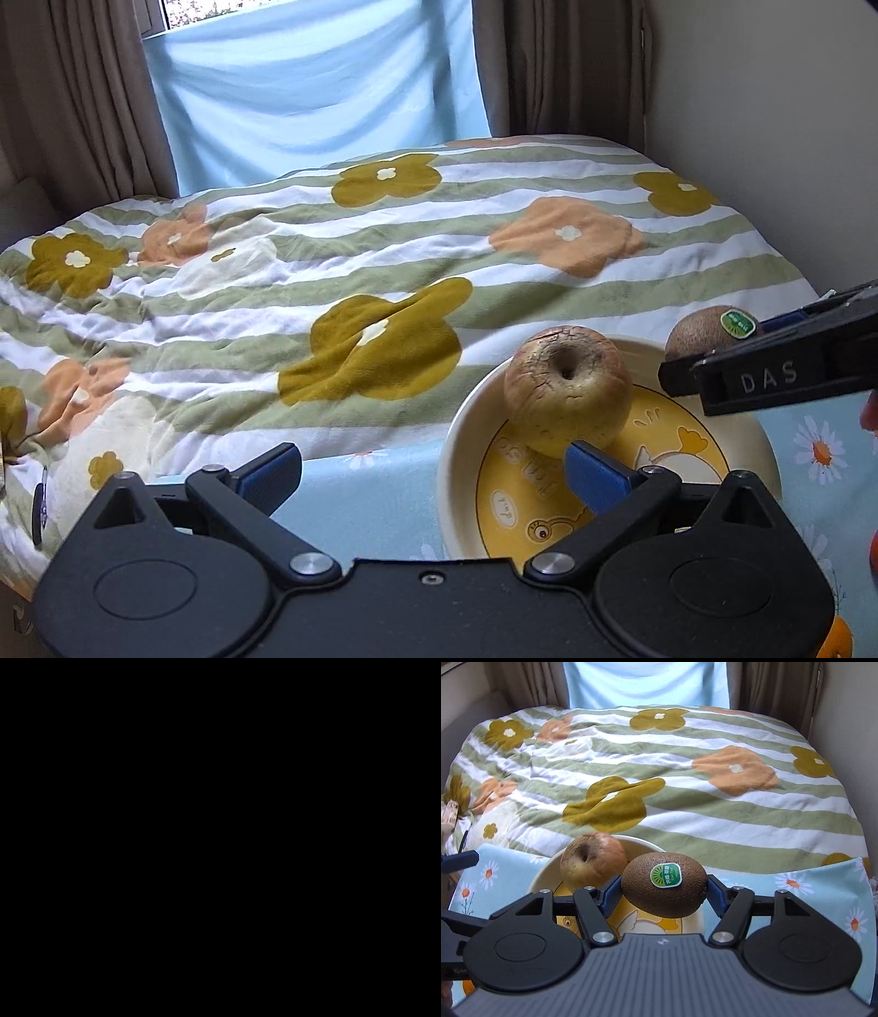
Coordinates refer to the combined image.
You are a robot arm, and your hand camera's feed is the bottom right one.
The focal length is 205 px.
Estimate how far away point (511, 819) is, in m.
0.57
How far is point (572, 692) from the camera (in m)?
1.15
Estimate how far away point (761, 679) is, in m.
0.82
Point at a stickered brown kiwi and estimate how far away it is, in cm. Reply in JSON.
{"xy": [664, 889], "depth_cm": 11.4}
